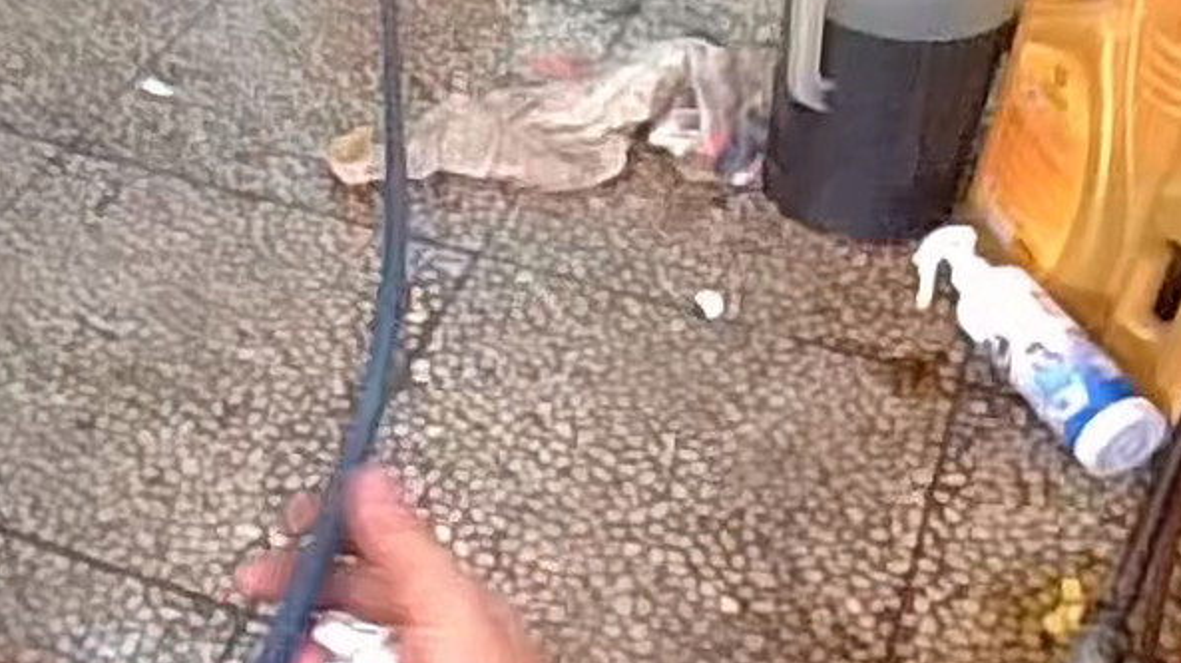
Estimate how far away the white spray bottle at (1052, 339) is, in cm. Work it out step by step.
Endpoints: (923, 241), (1148, 465)
Actual size: about 23.7 cm
Apparent size = sqrt((1148 - 923)^2 + (465 - 241)^2) = 317 px
Focal length: about 1500 px
Depth = focal length * actual size / apparent size = 1500 * 23.7 / 317 = 112.1 cm
